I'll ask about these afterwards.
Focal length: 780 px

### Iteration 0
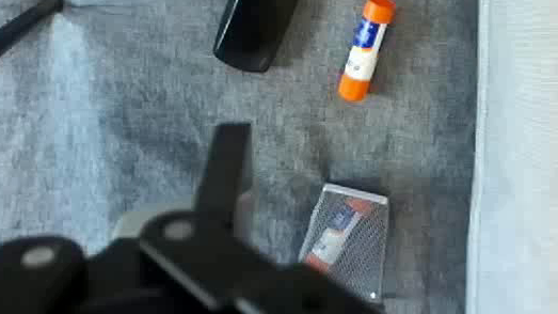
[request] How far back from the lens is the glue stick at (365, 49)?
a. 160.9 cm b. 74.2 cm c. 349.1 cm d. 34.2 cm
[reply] b
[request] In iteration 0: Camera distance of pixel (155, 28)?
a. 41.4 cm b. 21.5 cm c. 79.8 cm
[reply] c
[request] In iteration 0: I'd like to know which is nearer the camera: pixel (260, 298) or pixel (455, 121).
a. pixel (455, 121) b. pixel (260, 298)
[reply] b

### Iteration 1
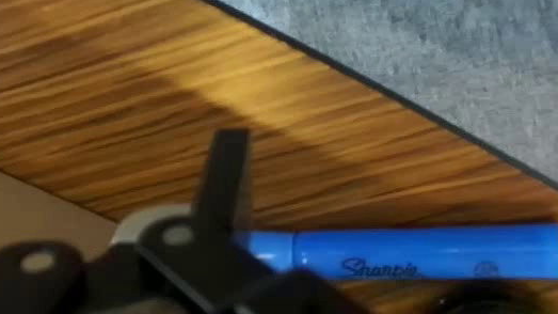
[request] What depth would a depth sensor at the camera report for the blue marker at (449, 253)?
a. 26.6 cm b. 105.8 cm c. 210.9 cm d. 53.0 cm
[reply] a
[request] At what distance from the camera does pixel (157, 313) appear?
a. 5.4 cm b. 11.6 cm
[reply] b

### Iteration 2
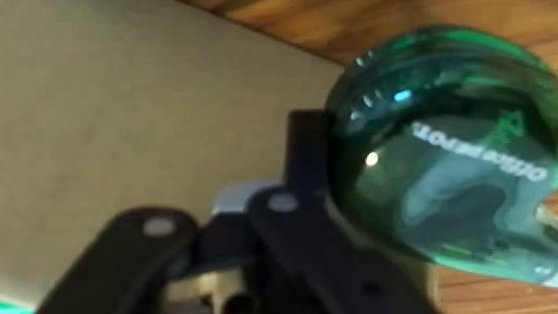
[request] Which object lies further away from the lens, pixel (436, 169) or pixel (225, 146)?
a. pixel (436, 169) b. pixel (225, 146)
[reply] b

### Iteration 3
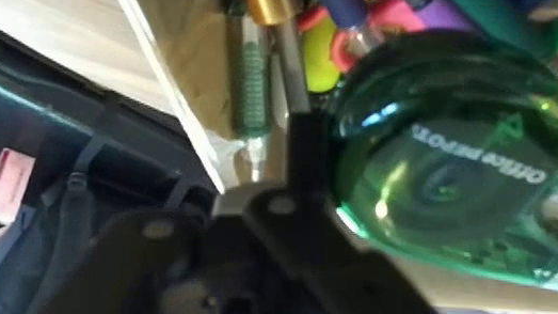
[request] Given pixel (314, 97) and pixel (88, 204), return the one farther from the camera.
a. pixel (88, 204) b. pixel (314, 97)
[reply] a
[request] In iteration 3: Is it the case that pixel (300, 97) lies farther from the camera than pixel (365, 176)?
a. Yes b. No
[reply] a
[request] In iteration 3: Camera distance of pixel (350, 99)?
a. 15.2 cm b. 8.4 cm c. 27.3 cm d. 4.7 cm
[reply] a
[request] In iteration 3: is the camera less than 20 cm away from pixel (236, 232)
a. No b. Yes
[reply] b
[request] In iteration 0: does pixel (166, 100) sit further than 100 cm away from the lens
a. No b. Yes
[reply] a
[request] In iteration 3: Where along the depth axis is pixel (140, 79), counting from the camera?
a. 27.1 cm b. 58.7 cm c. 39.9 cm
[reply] c
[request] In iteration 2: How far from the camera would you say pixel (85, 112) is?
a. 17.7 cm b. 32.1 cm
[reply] a
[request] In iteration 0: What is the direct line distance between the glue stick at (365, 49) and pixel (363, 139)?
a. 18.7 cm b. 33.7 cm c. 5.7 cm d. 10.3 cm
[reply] d
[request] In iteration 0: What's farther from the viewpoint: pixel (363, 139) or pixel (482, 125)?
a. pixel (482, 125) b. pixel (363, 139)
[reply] b
